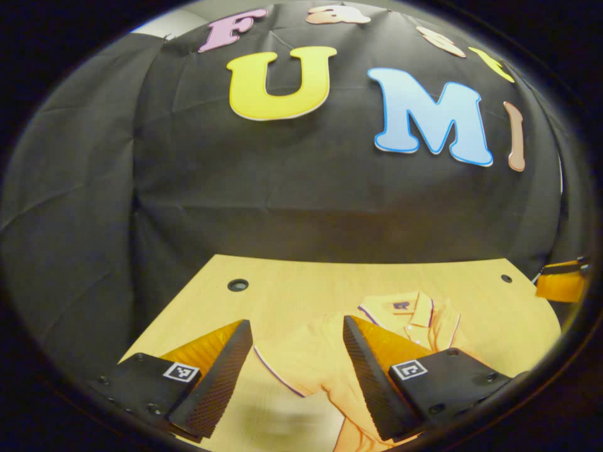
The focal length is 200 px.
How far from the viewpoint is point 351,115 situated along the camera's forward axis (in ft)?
1.340

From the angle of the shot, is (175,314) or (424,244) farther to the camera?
(424,244)

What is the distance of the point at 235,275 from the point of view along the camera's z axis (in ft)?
1.577

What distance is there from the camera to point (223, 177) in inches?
18.86

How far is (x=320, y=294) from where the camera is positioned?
1.380ft

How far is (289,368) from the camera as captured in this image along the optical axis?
22.8 centimetres

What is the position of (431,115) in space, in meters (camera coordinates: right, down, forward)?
(0.351, -0.339, 0.372)

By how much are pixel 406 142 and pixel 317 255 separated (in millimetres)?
423

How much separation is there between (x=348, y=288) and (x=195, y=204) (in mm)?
479

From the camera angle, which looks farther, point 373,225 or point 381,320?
point 373,225

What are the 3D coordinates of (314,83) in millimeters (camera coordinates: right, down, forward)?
(35, -397, 374)

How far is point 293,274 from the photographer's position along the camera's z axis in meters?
0.499

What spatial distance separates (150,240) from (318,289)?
590 mm

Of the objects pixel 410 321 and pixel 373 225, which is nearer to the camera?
pixel 410 321

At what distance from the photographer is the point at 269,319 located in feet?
1.110

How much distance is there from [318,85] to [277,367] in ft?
2.155

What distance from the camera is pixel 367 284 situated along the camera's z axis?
0.455 meters

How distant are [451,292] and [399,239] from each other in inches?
9.18

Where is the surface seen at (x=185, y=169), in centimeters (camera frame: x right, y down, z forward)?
(-31.9, -17.9, 47.0)

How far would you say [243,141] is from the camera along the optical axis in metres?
0.446

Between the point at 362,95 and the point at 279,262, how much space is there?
56.0 cm
